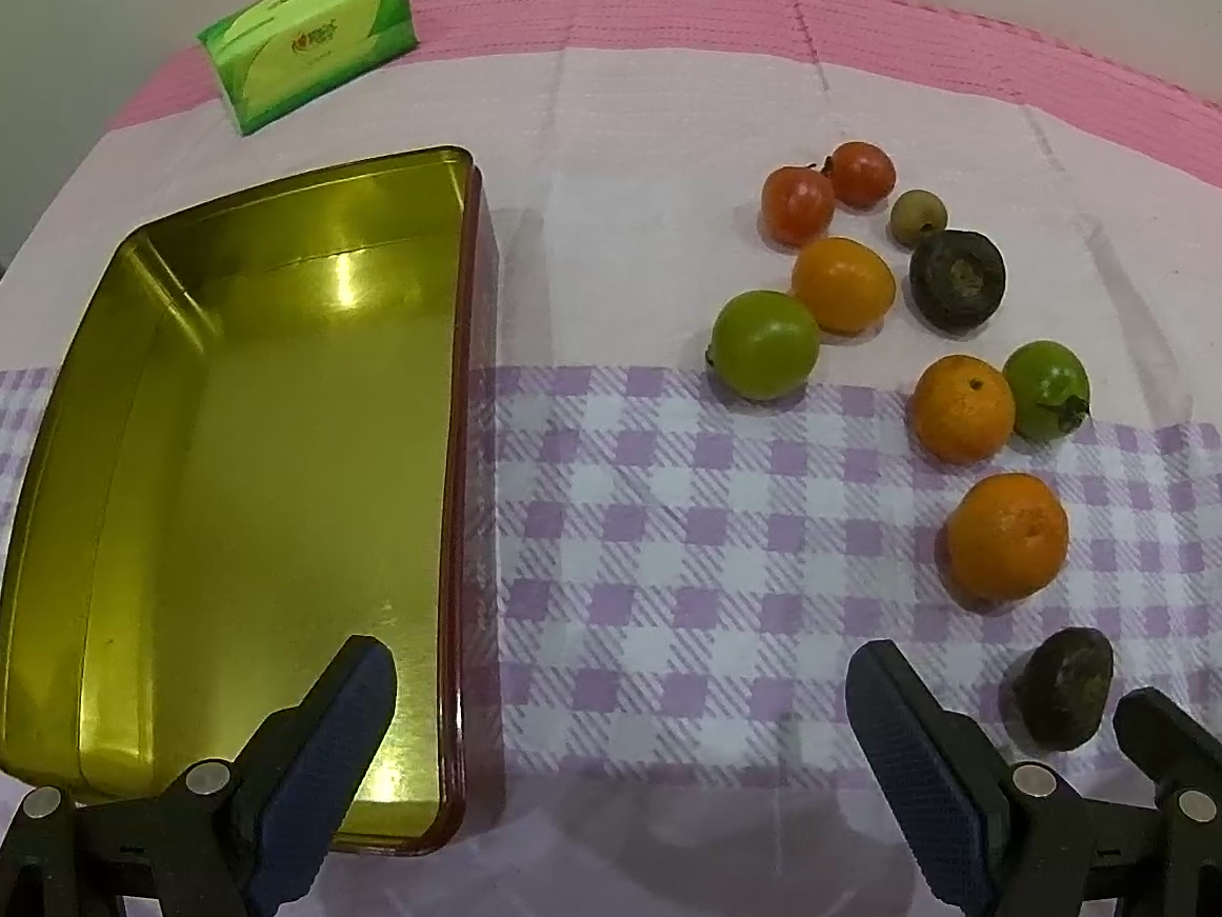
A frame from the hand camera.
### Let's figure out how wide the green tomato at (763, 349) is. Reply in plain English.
Side to side, the width of the green tomato at (763, 349) is about 0.035 metres.

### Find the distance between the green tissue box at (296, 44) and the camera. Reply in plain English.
From the viewpoint of this photo, the green tissue box at (296, 44) is 0.301 metres away.

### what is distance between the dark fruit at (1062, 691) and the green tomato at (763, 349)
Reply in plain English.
Measured in 3D, the distance from the dark fruit at (1062, 691) to the green tomato at (763, 349) is 0.141 metres.

